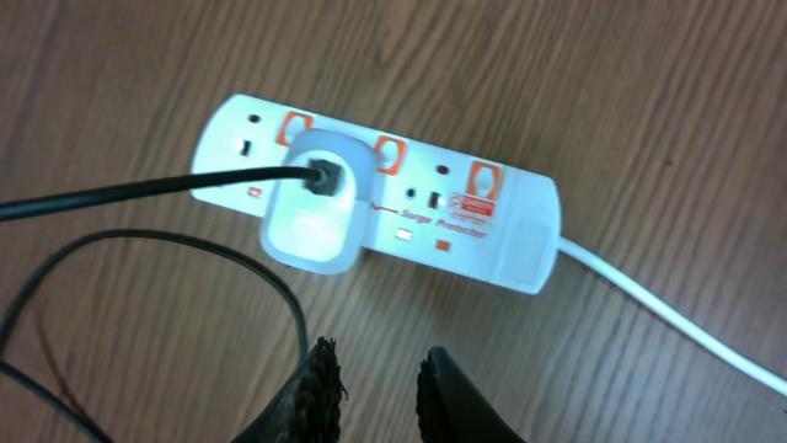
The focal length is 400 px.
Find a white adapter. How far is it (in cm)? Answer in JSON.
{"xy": [312, 229], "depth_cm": 18.9}
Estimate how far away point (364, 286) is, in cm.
24.5
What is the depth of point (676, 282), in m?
0.236
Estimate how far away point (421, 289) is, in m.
0.243
